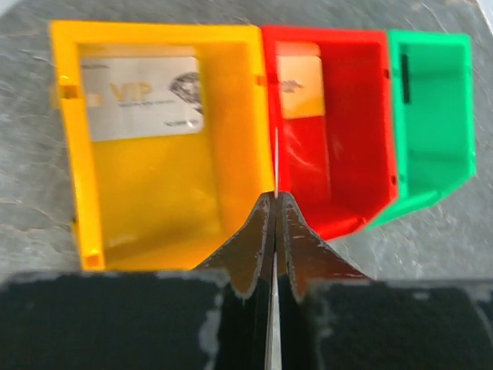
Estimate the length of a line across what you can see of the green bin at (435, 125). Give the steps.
True size ≈ 18.2 cm
Edges: (419, 210), (439, 32)
Size in the image = √((439 - 419)² + (210 - 32)²) = 179 px
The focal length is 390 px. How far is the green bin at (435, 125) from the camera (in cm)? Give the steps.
Depth = focal length · true size / size in the image = 390 · 18.2 / 179 = 39.7 cm
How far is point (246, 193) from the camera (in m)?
0.280
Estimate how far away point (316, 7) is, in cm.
37.4
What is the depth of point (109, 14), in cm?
27.3
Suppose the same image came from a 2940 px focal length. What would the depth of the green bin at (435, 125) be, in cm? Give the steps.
Depth = focal length · true size / size in the image = 2940 · 18.2 / 179 = 298.9 cm
